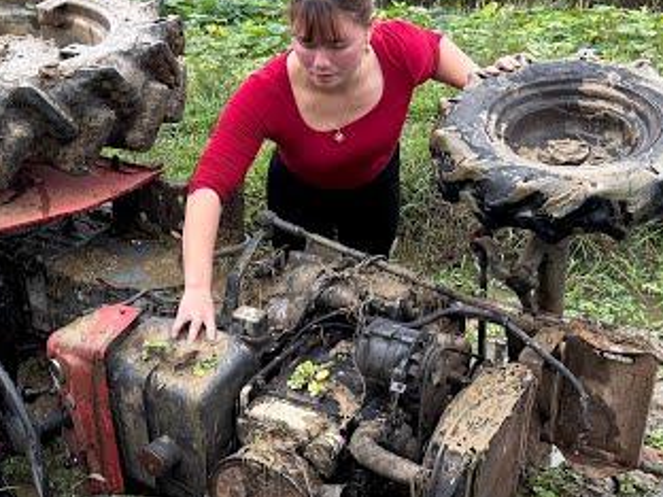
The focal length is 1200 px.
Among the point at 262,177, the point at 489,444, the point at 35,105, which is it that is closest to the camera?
the point at 489,444

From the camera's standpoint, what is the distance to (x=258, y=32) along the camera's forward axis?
7.55 meters

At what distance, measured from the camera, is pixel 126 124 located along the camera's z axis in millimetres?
4320

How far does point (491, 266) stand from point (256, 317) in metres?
0.80

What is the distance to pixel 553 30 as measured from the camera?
721 cm

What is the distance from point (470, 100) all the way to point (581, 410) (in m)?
1.08

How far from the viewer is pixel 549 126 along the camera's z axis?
4.13m

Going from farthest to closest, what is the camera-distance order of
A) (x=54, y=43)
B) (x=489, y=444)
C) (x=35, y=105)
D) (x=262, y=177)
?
1. (x=262, y=177)
2. (x=54, y=43)
3. (x=35, y=105)
4. (x=489, y=444)

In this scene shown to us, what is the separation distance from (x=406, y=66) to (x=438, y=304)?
2.74 ft

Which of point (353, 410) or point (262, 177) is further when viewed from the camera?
point (262, 177)

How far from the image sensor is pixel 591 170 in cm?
359

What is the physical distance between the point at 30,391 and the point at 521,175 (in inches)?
80.1

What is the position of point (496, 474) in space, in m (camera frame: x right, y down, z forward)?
(0.49, 0.67, 3.51)

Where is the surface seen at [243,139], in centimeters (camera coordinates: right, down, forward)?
(-30, -37, 405)

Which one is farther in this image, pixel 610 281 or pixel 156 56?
pixel 610 281

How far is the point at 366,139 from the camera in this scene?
4127 millimetres

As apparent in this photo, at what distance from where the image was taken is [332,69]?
12.3 ft

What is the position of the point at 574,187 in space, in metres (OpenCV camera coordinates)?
(0.70, -0.17, 3.48)

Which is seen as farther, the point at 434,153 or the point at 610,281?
the point at 610,281

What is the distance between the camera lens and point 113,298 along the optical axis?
425cm

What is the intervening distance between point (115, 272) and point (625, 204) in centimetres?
185

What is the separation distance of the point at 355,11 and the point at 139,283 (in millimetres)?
1279

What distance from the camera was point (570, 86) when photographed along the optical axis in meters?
4.11
